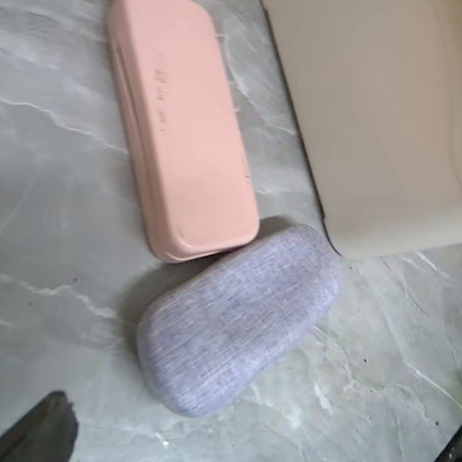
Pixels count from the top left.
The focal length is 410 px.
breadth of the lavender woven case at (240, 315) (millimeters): 62
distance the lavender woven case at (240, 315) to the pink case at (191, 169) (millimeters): 83
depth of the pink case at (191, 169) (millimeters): 235
